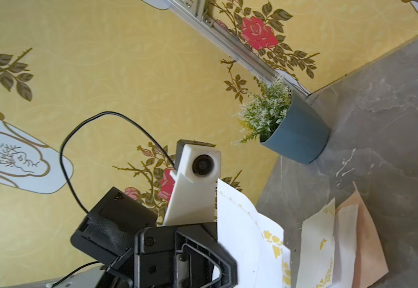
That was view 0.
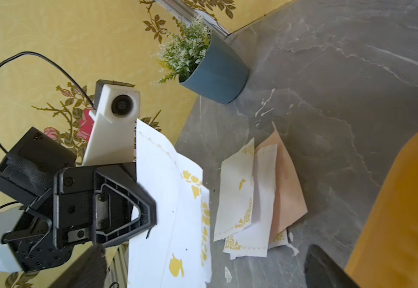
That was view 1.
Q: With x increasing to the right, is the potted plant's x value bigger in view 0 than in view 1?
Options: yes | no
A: yes
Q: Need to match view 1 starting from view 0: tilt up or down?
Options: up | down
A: down
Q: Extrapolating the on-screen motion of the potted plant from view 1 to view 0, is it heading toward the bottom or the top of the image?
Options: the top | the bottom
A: the bottom
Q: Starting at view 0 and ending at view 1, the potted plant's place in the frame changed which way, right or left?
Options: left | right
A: left
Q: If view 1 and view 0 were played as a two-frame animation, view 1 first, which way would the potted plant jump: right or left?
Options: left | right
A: right
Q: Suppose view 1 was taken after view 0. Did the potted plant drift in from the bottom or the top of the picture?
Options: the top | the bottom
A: the bottom
